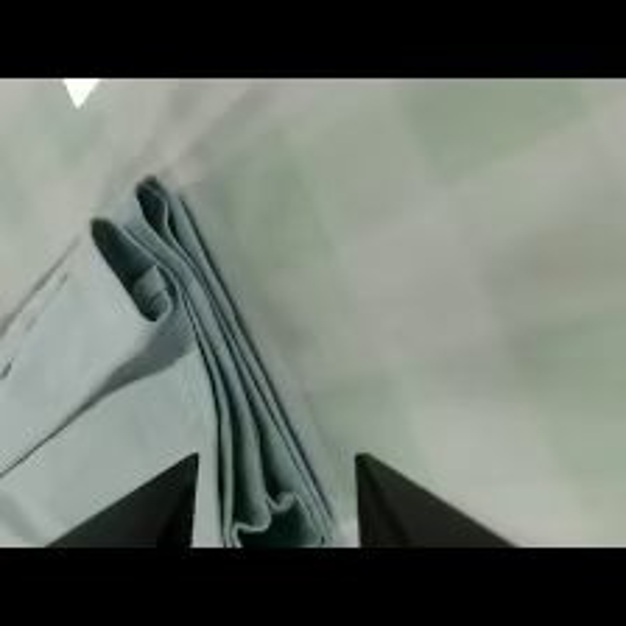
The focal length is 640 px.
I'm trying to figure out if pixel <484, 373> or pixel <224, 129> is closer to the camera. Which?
pixel <484, 373>
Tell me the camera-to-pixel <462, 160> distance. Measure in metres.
0.161
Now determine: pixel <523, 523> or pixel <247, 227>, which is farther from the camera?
pixel <247, 227>
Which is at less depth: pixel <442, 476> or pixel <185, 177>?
pixel <442, 476>
